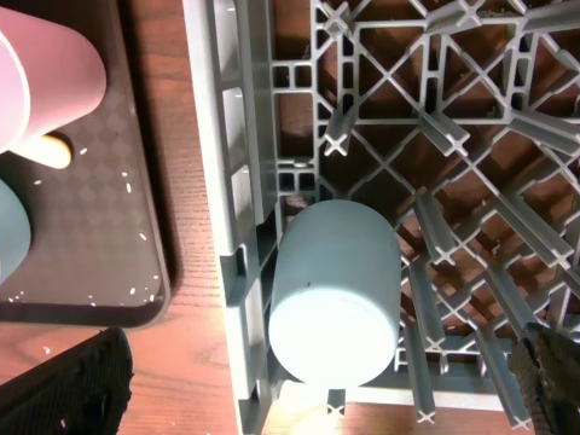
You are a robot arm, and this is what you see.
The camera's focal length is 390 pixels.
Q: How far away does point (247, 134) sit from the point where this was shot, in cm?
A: approximately 20.7 cm
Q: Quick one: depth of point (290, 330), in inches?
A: approximately 6.7 in
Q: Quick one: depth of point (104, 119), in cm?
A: approximately 28.4 cm
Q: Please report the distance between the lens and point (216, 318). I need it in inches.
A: approximately 13.5 in
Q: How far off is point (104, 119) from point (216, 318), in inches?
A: approximately 7.1 in
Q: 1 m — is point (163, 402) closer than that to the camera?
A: yes
